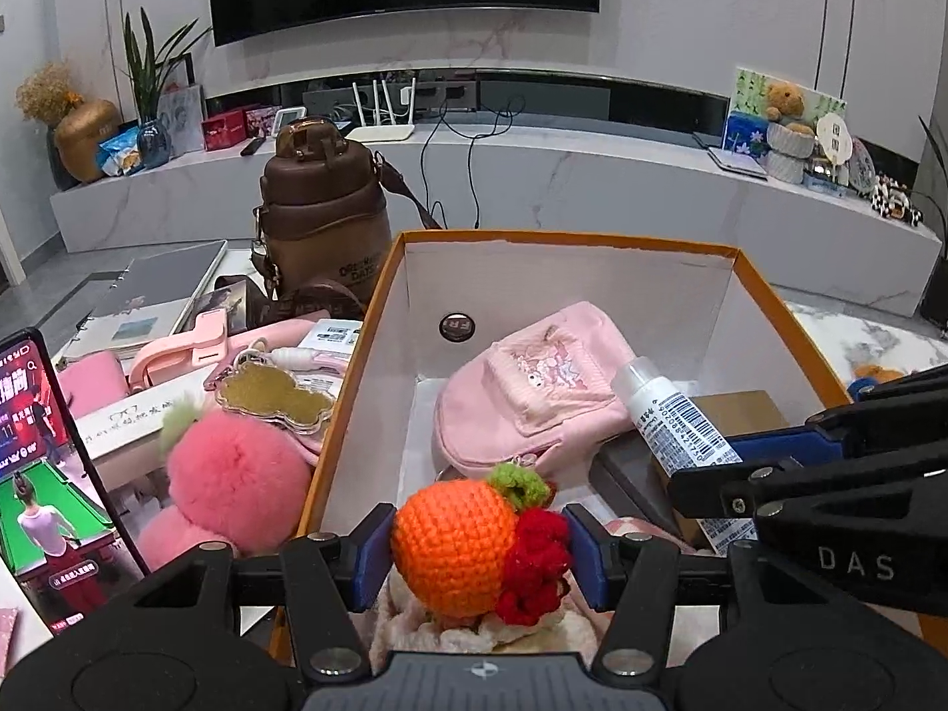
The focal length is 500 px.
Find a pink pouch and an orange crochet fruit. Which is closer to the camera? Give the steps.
Pink pouch: at (534, 402), depth ≈ 25.5 cm
Orange crochet fruit: at (453, 534), depth ≈ 12.6 cm
Depths: 12.6 < 25.5
Closer to the camera: orange crochet fruit
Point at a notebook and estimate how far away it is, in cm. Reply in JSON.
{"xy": [149, 303], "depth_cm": 43.5}
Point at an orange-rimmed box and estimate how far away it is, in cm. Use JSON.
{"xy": [693, 306], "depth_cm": 30.8}
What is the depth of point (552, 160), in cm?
119.6
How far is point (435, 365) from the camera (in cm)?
34.7
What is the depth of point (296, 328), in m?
0.358
